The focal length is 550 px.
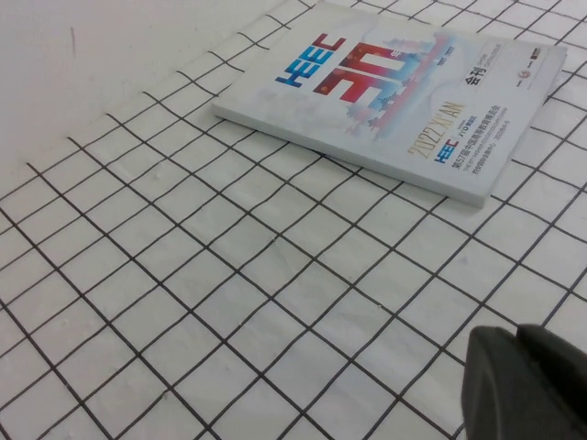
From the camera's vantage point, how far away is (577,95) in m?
0.542

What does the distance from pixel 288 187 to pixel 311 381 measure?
0.191 metres

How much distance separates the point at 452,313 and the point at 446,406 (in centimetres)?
7.1

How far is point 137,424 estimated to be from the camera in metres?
0.373

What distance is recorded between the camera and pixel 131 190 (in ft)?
1.730

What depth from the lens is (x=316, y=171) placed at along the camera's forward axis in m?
0.514

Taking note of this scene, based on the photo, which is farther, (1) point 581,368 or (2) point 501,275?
(2) point 501,275

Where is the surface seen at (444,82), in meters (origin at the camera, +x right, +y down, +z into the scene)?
(0.153, -0.144, 0.553)

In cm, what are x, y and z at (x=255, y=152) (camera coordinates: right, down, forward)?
(-3.4, -7.4, 54.2)

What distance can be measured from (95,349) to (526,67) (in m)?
0.471

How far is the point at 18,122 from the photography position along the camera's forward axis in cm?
54.7

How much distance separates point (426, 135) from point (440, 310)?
17.7 centimetres

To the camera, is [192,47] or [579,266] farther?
[192,47]

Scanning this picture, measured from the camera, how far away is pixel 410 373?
0.375m

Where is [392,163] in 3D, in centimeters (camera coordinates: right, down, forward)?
(9.0, -5.6, 48.9)

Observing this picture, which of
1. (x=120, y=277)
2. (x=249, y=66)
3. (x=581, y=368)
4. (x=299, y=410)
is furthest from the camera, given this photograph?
(x=249, y=66)

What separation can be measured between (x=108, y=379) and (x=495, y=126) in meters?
0.387

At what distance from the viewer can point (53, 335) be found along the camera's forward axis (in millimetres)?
429

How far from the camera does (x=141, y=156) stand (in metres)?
0.558

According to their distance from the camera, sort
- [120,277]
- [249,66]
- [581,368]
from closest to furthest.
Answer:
[581,368] < [120,277] < [249,66]

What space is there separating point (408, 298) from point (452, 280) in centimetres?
3.7

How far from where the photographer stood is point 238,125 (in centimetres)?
57.3

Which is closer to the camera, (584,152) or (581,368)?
(581,368)
